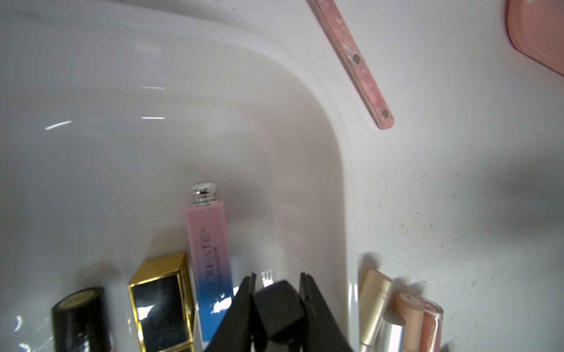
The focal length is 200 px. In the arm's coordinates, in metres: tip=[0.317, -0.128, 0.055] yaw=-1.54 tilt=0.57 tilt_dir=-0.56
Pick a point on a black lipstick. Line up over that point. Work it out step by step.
Black lipstick: at (280, 307)
Going straight down, the gripper lands at: (278, 283)
Offset right in the picture ≈ -0.007 m
Offset up in the picture ≈ 0.004 m
Picture right, in the arm's axes = (cos(yaw), sin(yaw)) = (cos(-1.54), sin(-1.54)) = (0.031, -1.000)
Picture up, in the arm's axes = (-sin(yaw), cos(yaw)) = (1.000, 0.031)
Move = offset right × picture right + offset up × picture up = -0.007 × (0.031, -1.000) + 0.004 × (1.000, 0.031) = (0.004, 0.007) m
New position = tip + move = (0.317, -0.128) + (0.004, 0.007) = (0.321, -0.121) m
Distance to move = √(0.004² + 0.007²) = 0.008 m
Already lined up (within 0.02 m)? 0.008 < 0.02, so yes
